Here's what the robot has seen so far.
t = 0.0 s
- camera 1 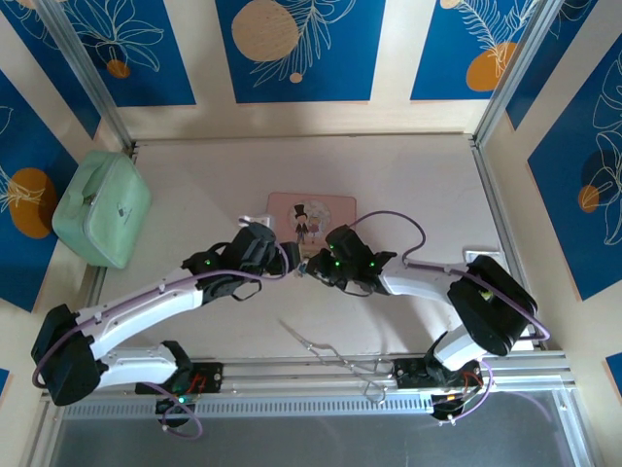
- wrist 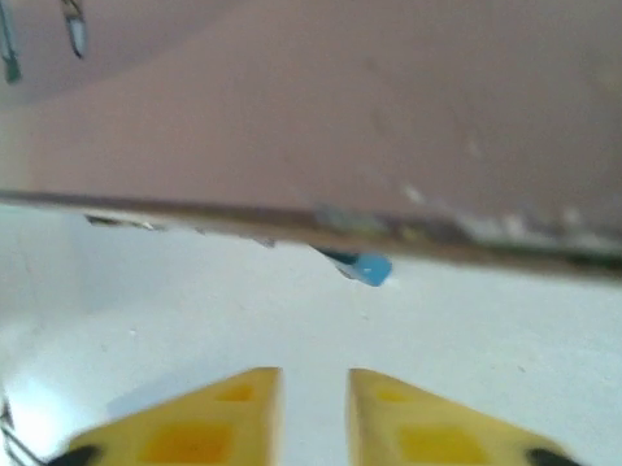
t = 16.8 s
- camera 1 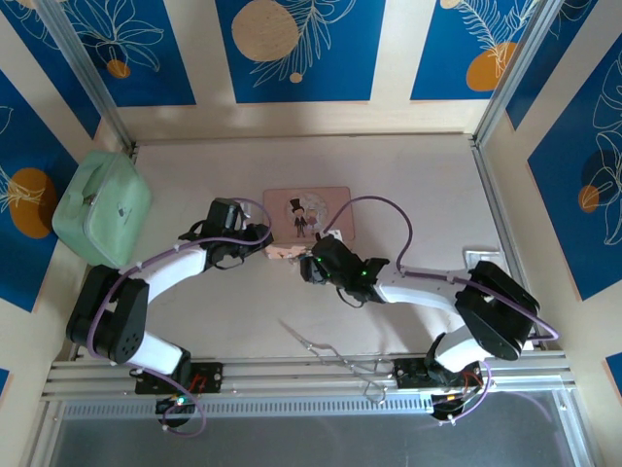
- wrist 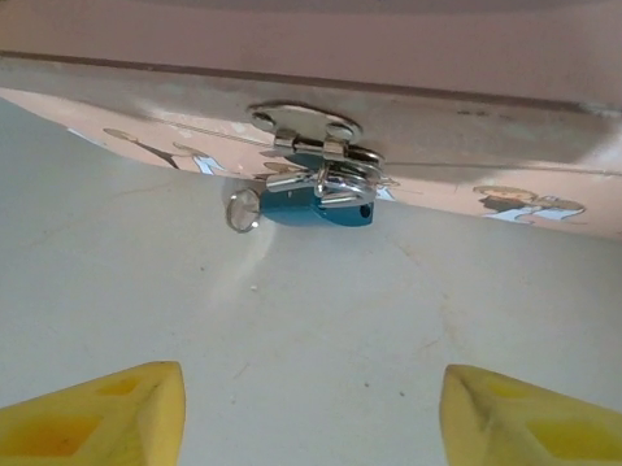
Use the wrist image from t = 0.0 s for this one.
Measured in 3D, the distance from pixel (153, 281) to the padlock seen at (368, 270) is 14.1 centimetres.
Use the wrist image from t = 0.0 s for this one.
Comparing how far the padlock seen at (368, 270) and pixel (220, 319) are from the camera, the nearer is the padlock seen at (368, 270).
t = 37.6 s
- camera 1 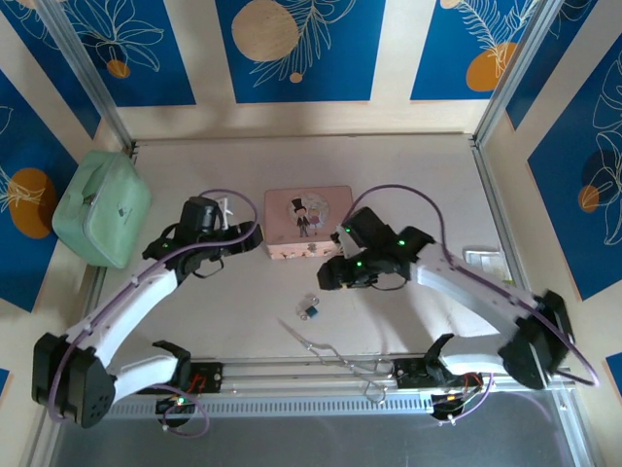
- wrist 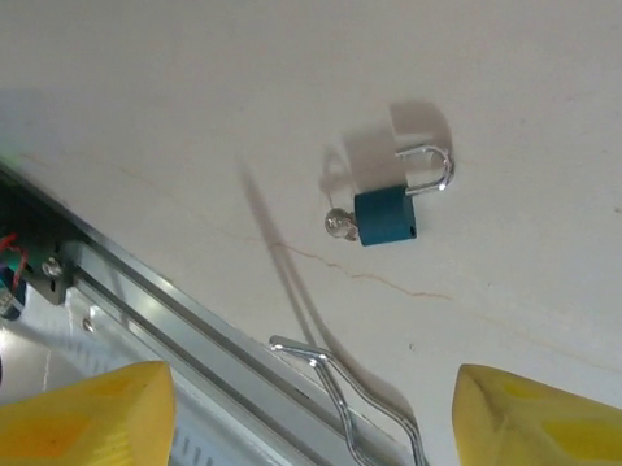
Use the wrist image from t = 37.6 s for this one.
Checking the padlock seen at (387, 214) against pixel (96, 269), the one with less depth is the padlock seen at (387, 214).
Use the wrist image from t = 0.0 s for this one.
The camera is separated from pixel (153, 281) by 24.6 centimetres.
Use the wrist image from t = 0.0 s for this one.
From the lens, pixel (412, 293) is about 13.9 centimetres away.
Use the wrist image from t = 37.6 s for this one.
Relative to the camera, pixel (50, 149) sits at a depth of 37.4 centimetres.
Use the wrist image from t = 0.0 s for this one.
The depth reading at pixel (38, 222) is 35.0 centimetres.
